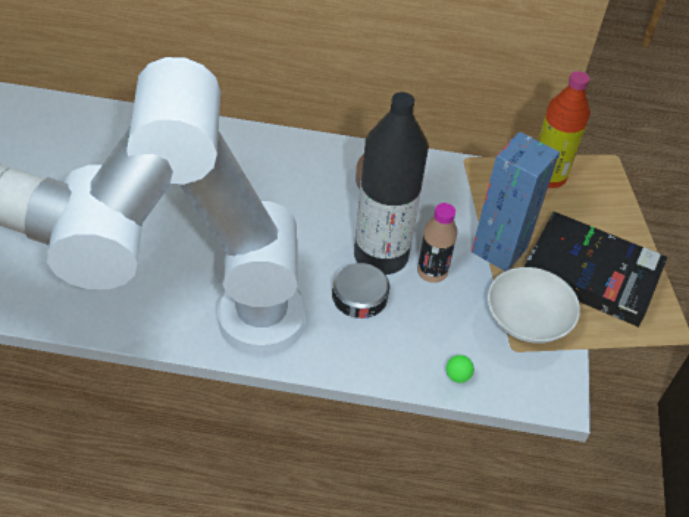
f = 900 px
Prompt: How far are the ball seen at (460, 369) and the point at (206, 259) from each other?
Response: 0.43 m or so.

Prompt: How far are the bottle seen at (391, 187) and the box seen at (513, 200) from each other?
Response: 0.19 m or so.

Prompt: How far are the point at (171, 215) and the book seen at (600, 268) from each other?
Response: 0.68 m or so.

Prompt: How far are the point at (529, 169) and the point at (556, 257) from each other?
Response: 0.20 m or so.

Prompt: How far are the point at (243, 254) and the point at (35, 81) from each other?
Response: 1.14 m or so.

